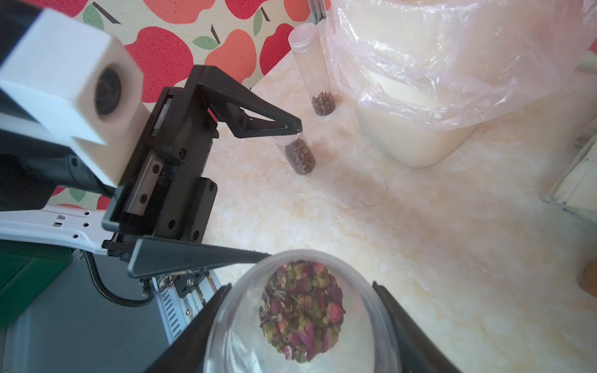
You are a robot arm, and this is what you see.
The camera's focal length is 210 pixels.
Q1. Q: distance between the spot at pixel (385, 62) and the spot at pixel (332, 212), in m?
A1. 0.257 meters

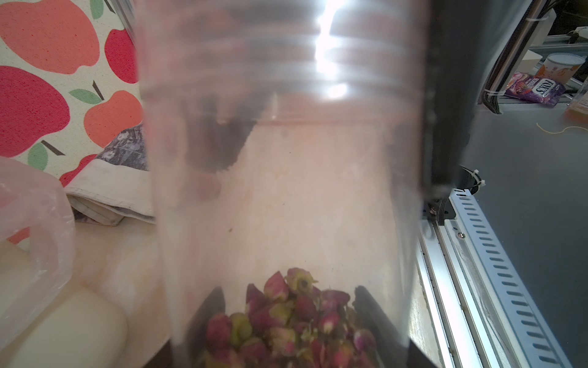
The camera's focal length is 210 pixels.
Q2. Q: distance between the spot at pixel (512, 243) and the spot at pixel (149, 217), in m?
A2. 0.605 meters

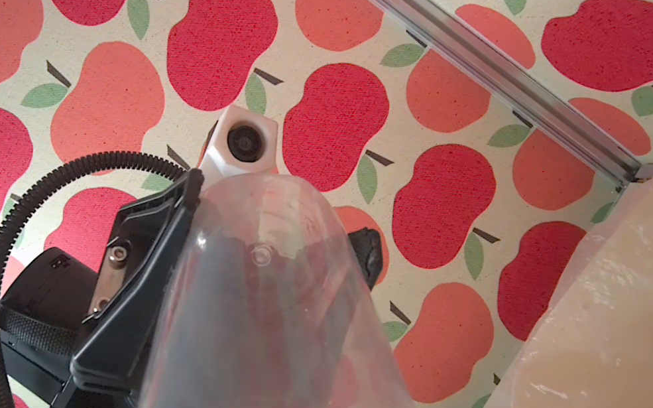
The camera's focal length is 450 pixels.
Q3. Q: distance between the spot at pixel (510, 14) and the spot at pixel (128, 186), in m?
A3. 0.553 meters

